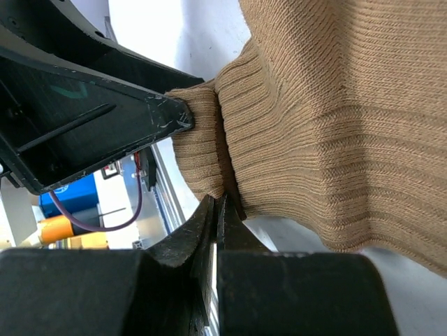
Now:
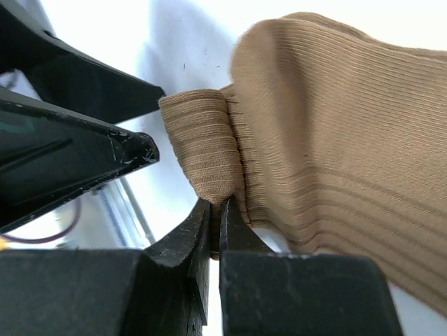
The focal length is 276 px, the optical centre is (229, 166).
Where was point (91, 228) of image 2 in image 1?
[152, 223]
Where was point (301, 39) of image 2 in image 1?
out of view
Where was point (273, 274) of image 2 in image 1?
on the gripper
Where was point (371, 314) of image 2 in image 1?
on the gripper
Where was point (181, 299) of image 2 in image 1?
on the gripper
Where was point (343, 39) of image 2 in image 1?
out of view
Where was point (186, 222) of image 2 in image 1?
on the gripper
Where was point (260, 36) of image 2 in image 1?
out of view
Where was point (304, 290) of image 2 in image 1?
on the gripper
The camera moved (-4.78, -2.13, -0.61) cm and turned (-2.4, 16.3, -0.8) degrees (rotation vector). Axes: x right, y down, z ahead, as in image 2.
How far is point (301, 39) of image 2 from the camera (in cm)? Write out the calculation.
In image 1: out of view, so can't triangulate
Estimated depth: about 9.4 cm
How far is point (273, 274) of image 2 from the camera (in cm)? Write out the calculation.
In image 1: it moves with the camera, so can't triangulate
Estimated depth: about 3.2 cm
